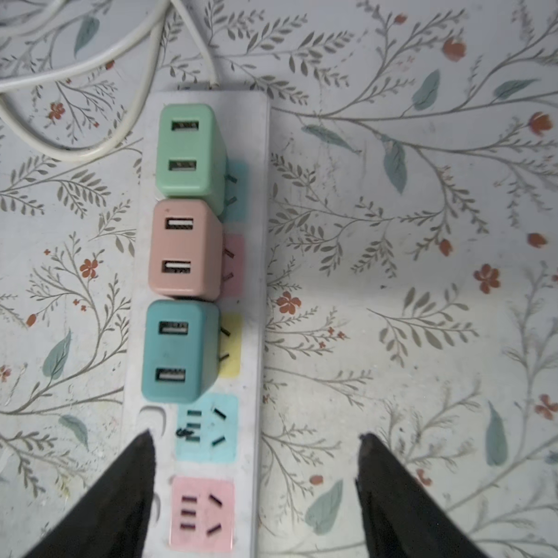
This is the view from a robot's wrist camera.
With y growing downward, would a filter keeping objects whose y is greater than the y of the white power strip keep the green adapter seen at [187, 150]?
No.

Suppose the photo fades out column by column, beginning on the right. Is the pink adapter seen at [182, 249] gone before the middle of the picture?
No.

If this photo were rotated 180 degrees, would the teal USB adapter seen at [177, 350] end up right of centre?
Yes.

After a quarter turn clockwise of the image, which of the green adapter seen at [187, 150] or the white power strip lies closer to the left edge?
The white power strip.

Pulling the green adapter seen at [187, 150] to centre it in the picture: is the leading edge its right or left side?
Right.

